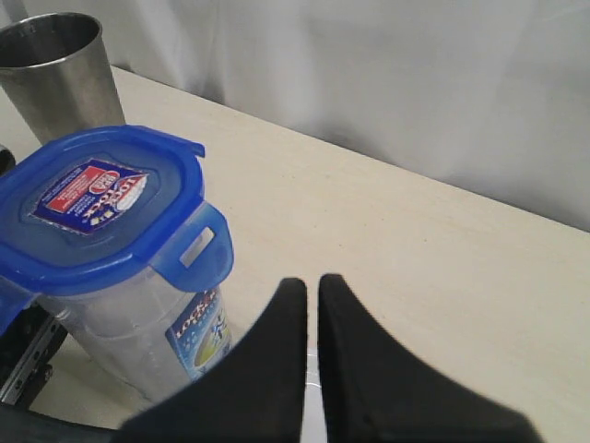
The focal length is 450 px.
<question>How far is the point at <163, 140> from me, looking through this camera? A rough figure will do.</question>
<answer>21 cm or so.</answer>
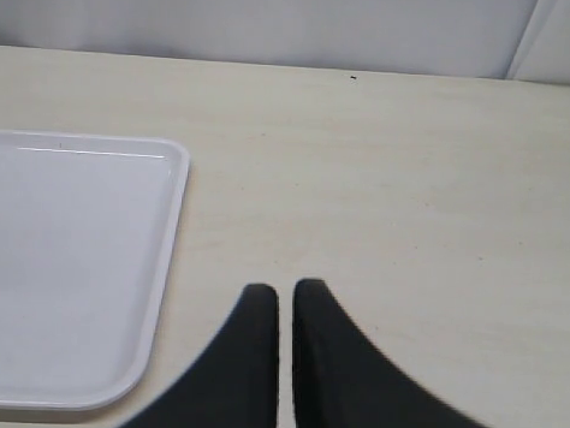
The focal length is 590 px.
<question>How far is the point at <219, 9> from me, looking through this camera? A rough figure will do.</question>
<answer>65 cm or so.</answer>
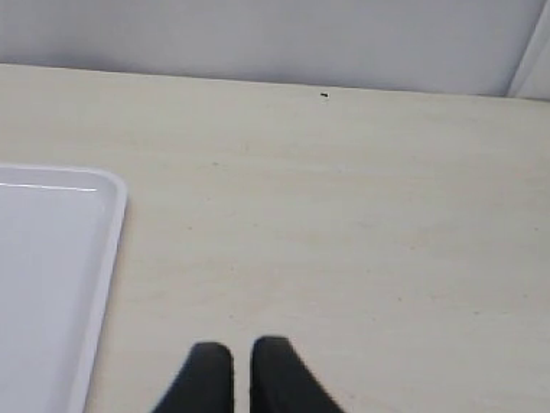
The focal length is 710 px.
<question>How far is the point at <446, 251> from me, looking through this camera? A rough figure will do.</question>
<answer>48 cm or so.</answer>
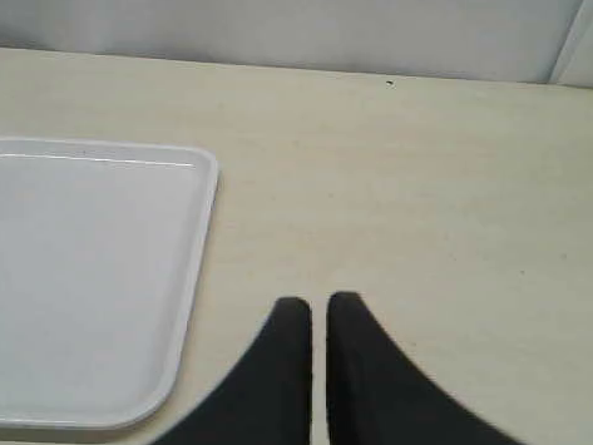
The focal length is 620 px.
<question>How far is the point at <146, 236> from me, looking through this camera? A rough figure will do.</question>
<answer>43 cm or so.</answer>
